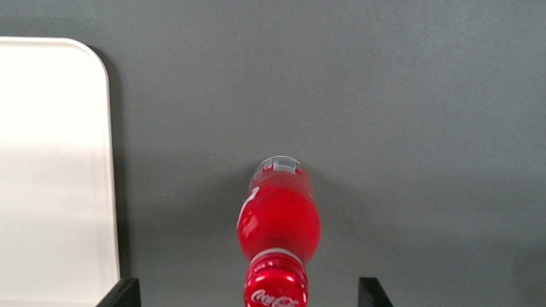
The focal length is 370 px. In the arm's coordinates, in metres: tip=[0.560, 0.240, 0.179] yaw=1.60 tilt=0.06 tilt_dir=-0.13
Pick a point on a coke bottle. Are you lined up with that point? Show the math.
Coke bottle: pixel (278, 233)
Where the gripper would land: (252, 234)
Gap right in the image ≈ 0.014 m
Gap up in the image ≈ 0.001 m
Image right, in the arm's axes = (cos(yaw), sin(yaw)) = (cos(1.60), sin(1.60)) = (-0.029, 1.000)
Image up, in the arm's axes = (-sin(yaw), cos(yaw)) = (-1.000, -0.029)
Move = gap right × image right + gap up × image up = 0.014 × (-0.029, 1.000) + 0.001 × (-1.000, -0.029) = (-0.001, 0.014) m
Target = tip + move = (0.560, 0.240) + (-0.001, 0.014) = (0.559, 0.254) m
Length of the move = √((-0.001)² + 0.014²) = 0.014 m
Lined up (within 0.02 m)? 0.014 < 0.02, so yes
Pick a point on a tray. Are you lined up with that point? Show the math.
Tray: pixel (29, 176)
Where the gripper would land: (252, 234)
Gap right in the image ≈ -0.207 m
Gap up in the image ≈ 0.007 m
Image right, in the arm's axes = (cos(yaw), sin(yaw)) = (cos(1.60), sin(1.60)) = (-0.029, 1.000)
Image up, in the arm's axes = (-sin(yaw), cos(yaw)) = (-1.000, -0.029)
Move = gap right × image right + gap up × image up = -0.207 × (-0.029, 1.000) + 0.007 × (-1.000, -0.029) = (-0.001, -0.207) m
Target = tip + move = (0.560, 0.240) + (-0.001, -0.207) = (0.559, 0.033) m
Length of the move = √((-0.001)² + (-0.207)²) = 0.207 m
Lined up (within 0.02 m)? 0.207 ≥ 0.02, so no
